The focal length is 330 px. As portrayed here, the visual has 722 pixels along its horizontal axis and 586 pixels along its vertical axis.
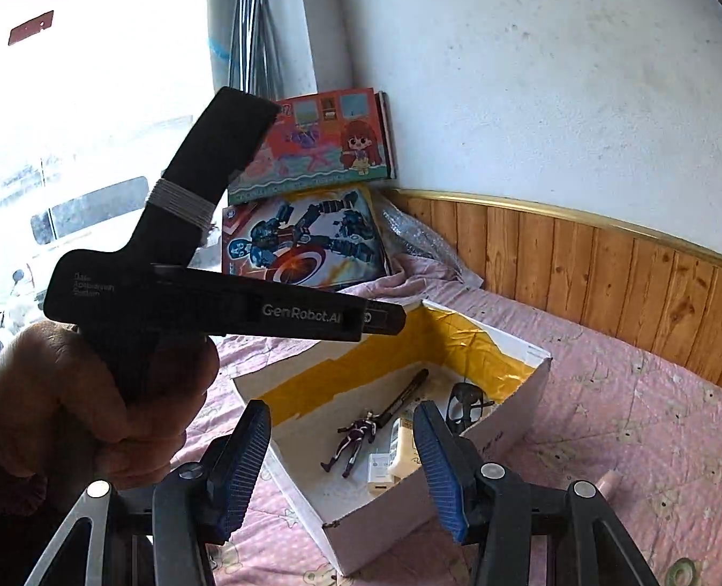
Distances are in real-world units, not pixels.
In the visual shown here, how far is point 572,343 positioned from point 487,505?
61.2 centimetres

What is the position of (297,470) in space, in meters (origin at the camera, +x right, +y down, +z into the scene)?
(-0.076, 0.215, 0.355)

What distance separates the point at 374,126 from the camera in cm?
89.4

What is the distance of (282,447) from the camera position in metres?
0.389

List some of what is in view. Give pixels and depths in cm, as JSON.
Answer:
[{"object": "yellowish packet", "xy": [403, 443], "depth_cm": 33.7}]

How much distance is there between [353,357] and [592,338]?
48.8cm

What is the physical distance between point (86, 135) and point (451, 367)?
1.793m

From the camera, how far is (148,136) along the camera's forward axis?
1212 mm

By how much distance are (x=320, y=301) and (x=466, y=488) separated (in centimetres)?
7.7

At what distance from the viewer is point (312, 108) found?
2.781 ft

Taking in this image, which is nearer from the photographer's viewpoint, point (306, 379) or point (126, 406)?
point (126, 406)

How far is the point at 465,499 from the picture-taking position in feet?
0.216

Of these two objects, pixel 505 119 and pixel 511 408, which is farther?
pixel 505 119

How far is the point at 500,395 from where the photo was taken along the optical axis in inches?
16.23

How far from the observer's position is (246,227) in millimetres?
886

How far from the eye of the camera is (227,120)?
0.346ft

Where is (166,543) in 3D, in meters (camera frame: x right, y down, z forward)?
(-0.039, 0.050, 0.043)

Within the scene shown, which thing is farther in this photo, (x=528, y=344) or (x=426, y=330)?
(x=426, y=330)
